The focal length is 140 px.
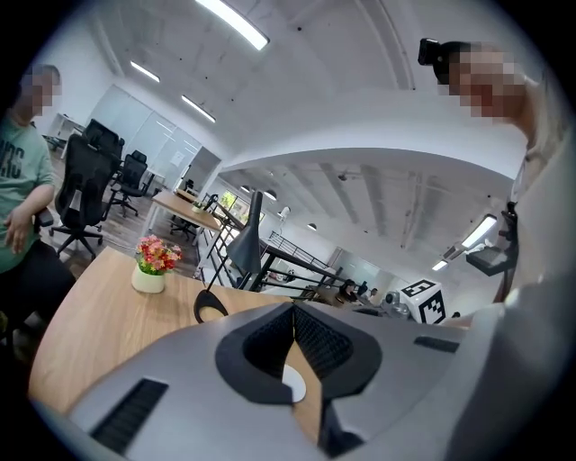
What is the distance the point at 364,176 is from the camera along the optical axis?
114.90 inches

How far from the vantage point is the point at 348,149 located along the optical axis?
107.3cm

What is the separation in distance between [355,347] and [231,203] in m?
6.816

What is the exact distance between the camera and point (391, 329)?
0.169 ft

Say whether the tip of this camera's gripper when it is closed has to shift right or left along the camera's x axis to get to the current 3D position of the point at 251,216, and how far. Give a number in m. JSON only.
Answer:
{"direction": "left", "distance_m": 0.147}

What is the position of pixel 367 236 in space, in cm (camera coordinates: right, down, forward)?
(347.3, 18.0, 554.9)

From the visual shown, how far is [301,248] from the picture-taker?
6879 mm

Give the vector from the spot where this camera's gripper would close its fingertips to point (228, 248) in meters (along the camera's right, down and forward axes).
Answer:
(-0.206, -0.002, 0.305)

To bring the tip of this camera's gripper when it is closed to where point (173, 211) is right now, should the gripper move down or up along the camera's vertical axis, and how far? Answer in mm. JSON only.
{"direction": "up", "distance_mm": 309}

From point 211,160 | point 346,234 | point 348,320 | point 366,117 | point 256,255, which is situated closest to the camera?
point 348,320

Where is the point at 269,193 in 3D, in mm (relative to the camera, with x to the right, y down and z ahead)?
(-693, -1372, 4616)

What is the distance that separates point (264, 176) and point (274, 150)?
389.3 centimetres

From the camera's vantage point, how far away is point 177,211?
1.371 m

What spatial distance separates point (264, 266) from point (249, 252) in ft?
3.348

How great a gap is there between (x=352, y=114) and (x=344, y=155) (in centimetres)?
83.0

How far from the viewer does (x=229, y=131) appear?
3.948m

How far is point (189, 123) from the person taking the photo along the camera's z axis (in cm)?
304.3

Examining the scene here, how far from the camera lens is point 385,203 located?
3236 millimetres

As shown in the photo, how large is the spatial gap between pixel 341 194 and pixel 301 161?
2.888m

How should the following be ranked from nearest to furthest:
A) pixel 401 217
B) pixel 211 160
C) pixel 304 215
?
pixel 401 217 < pixel 211 160 < pixel 304 215

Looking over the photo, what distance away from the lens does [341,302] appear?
2026 millimetres

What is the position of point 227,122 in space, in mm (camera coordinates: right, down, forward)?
(-2080, -3673, 3590)

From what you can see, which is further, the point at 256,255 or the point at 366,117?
the point at 366,117

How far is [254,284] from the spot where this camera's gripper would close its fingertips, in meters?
1.389

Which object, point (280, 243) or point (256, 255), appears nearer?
point (256, 255)

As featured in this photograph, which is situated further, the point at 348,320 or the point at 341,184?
the point at 341,184

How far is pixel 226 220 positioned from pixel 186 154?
11.505ft
